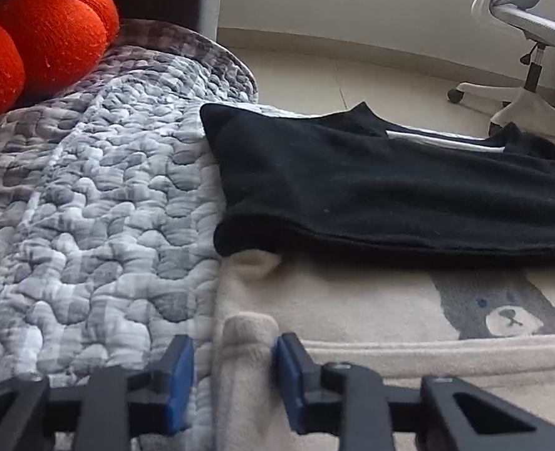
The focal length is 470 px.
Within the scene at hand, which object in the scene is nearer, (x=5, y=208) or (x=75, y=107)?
(x=5, y=208)

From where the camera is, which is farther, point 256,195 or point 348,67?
point 348,67

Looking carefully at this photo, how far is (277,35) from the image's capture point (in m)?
2.01

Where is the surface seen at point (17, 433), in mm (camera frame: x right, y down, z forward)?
(-42, 34, 63)

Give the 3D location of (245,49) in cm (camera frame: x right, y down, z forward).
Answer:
(-13.5, -80.1, 202.6)

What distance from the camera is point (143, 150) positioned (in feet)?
0.94

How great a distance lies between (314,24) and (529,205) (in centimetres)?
193.5

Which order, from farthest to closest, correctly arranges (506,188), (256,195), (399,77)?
(399,77)
(506,188)
(256,195)

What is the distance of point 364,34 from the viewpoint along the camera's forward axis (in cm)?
201.2

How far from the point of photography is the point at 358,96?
1684mm

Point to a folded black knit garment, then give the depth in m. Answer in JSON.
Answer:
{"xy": [428, 190], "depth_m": 0.265}

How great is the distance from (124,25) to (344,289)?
501mm

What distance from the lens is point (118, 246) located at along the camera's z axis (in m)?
0.21

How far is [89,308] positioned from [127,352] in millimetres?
33

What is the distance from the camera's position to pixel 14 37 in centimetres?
33.5

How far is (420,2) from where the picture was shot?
1.91 meters

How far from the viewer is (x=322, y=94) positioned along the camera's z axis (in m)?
1.65

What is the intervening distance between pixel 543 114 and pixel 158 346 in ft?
6.07
